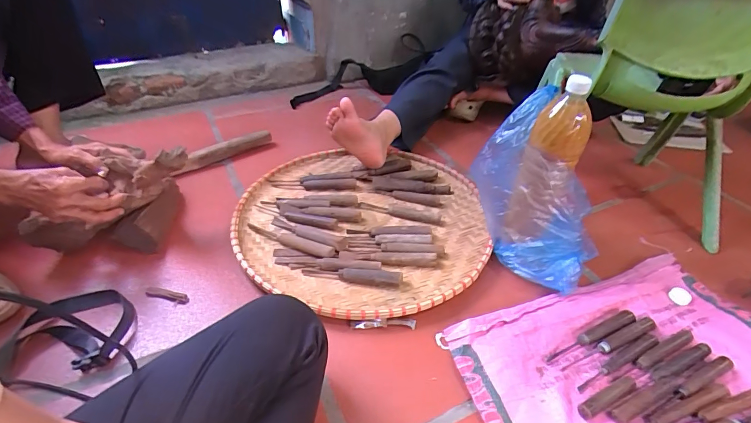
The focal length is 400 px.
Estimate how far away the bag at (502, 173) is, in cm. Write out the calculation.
Edge pixels: (515, 108), (567, 293)
True size: about 33.2 cm
Apparent size = sqrt((567 - 515)^2 + (293 - 108)^2) = 192 px
Depth = focal length * true size / apparent size = 400 * 33.2 / 192 = 69.2 cm
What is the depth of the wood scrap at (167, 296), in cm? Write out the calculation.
Edge pixels: (145, 289), (189, 300)
True size: about 7.4 cm
Apparent size = sqrt((189 - 145)^2 + (300 - 289)^2) = 45 px
Depth = focal length * true size / apparent size = 400 * 7.4 / 45 = 65.8 cm
